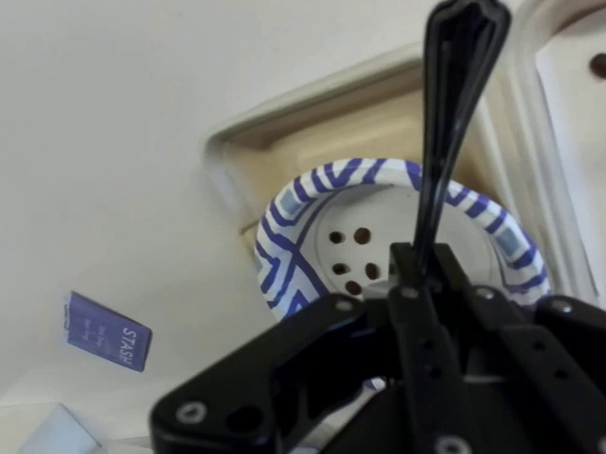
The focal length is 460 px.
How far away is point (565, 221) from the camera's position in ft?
0.642

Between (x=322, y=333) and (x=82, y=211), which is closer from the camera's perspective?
(x=322, y=333)

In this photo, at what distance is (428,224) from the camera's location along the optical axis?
0.467 ft

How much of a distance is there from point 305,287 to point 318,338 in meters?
0.167

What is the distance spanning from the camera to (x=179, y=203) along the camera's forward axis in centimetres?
30.4

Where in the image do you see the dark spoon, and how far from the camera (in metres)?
[449, 108], 0.121 metres

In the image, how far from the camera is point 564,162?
0.675 ft

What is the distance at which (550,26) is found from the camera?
0.595ft

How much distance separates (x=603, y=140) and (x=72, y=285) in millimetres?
382

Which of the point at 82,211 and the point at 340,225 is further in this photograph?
the point at 82,211

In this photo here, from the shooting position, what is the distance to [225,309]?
13.53 inches

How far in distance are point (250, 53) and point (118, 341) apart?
0.937ft

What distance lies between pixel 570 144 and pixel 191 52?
191mm

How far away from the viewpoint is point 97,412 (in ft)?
1.626

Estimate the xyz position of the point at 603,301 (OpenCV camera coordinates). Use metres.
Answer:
(0.157, 0.039, 0.232)

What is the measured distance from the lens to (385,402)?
0.089 m

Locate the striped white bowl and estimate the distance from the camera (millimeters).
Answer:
[283, 252], 253 millimeters

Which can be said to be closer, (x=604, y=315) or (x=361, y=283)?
(x=604, y=315)

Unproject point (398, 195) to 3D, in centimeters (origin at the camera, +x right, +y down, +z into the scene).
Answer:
(5.0, -1.7, 23.9)
